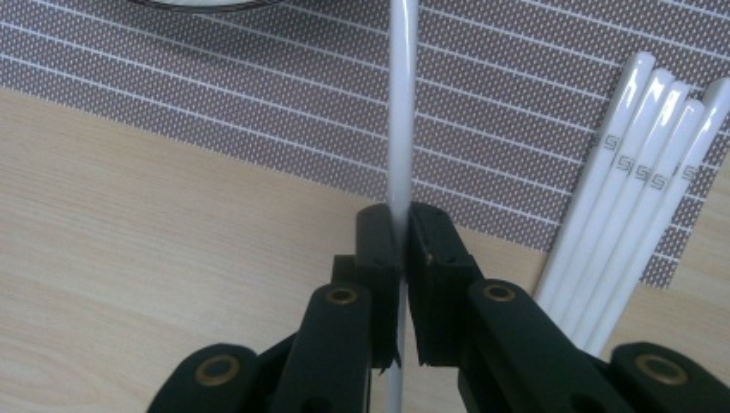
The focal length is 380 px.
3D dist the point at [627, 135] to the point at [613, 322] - 2.9 inches
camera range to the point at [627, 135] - 5.4 inches
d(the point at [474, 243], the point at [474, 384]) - 3.6 inches
